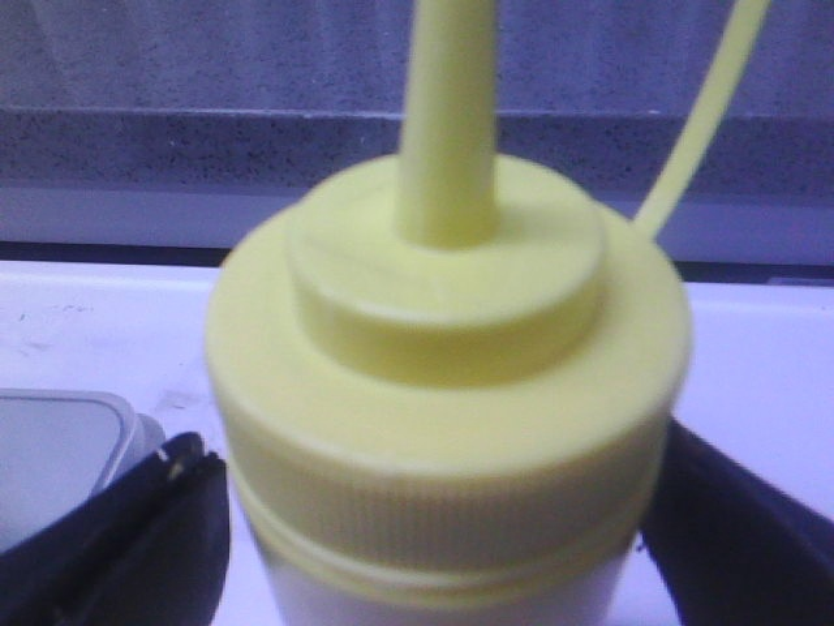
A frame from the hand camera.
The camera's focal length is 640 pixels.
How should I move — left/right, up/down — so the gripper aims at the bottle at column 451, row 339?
right by 0.1 centimetres, up by 4.6 centimetres
